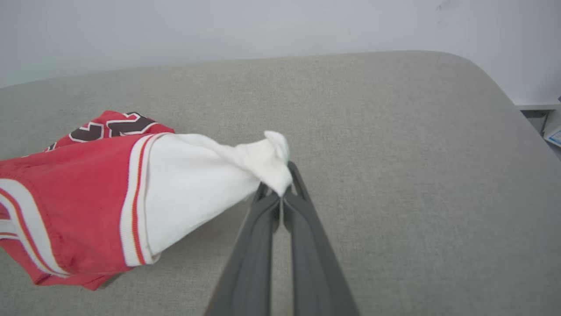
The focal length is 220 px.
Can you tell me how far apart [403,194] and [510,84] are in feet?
2.244

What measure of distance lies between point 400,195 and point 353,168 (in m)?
0.052

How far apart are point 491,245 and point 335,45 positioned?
1.593 feet

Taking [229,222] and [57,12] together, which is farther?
[57,12]

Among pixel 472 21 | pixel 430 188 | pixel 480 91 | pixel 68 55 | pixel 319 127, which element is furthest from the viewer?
pixel 68 55

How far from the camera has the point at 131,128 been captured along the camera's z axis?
9.27 inches

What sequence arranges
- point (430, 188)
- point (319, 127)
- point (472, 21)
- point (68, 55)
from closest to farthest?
1. point (430, 188)
2. point (319, 127)
3. point (472, 21)
4. point (68, 55)

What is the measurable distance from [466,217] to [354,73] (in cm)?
24.0

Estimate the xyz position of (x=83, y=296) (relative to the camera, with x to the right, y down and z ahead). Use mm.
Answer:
(-178, 129, 182)

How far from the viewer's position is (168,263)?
191mm

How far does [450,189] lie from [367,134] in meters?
0.100

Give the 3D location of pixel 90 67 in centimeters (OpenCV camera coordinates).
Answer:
(-53.3, -24.7, 58.1)

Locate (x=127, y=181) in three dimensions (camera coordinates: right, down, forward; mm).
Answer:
(-90, 15, 125)

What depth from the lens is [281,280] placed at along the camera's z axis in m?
0.178

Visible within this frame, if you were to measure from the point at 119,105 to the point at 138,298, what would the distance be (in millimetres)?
281

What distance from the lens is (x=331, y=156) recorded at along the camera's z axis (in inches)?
9.40

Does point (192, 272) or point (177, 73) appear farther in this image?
point (177, 73)

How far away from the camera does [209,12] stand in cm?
46.7

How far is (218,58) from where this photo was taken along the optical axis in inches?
21.69

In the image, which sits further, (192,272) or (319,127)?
(319,127)

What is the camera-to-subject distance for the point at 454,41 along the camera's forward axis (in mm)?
491

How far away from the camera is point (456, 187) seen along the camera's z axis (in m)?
0.211

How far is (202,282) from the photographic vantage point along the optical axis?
0.181 m
